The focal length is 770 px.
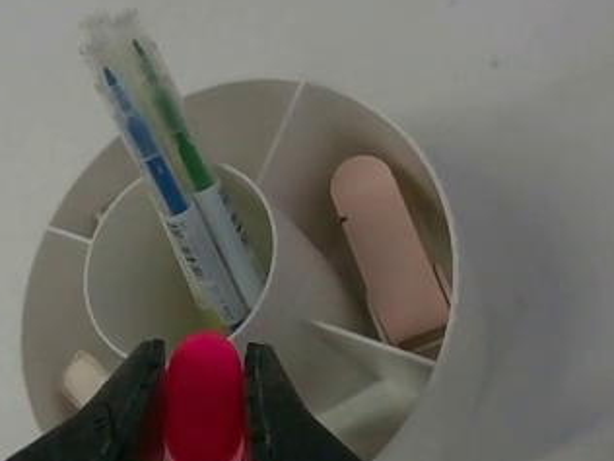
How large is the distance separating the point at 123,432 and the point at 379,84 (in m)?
0.280

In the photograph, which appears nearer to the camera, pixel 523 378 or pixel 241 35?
pixel 523 378

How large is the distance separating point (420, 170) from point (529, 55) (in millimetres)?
129

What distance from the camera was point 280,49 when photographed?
1.251 ft

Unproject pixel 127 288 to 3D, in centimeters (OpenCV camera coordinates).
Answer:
(-5.5, 1.8, 22.9)

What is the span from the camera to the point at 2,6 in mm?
470

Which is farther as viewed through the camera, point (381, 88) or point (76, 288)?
point (381, 88)

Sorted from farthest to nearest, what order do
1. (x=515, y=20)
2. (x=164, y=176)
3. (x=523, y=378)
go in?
1. (x=515, y=20)
2. (x=523, y=378)
3. (x=164, y=176)

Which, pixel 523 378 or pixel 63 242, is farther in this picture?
pixel 523 378

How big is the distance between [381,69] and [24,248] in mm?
203

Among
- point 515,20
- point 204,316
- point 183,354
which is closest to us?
point 183,354

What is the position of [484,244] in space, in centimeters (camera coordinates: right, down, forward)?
(6.9, 0.6, 30.9)

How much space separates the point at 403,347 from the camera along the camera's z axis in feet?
0.807

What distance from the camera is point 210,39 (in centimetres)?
40.0

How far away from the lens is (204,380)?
127 millimetres

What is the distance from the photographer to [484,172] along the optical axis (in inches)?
12.65

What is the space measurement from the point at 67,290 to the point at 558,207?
0.619ft

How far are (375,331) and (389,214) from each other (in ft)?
0.127

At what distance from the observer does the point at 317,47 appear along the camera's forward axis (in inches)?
14.71

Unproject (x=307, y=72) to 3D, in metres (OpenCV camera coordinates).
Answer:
(0.000, -0.075, 0.370)

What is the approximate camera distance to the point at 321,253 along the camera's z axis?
249mm

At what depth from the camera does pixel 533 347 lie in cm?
28.8

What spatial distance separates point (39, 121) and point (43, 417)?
0.747ft
